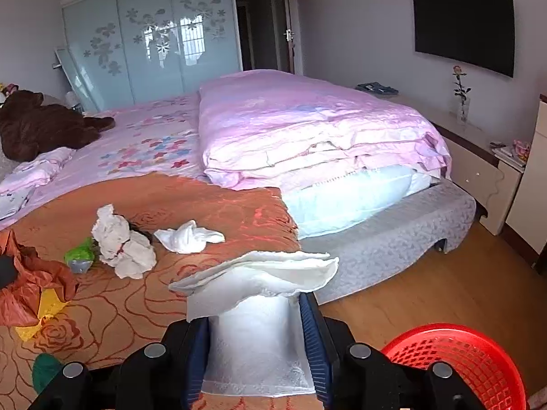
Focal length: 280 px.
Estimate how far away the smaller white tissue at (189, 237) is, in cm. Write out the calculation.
Actual size ≈ 3.5 cm
Edge pixels: (185, 222), (194, 252)
Size in pixels = √((194 - 185)² + (252 - 222)²) = 31 px
Depth = focal length × actual size / size in pixels = 280 × 3.5 / 31 = 31.6 cm
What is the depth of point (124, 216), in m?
0.391
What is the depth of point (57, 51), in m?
2.103
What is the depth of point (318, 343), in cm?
8.2
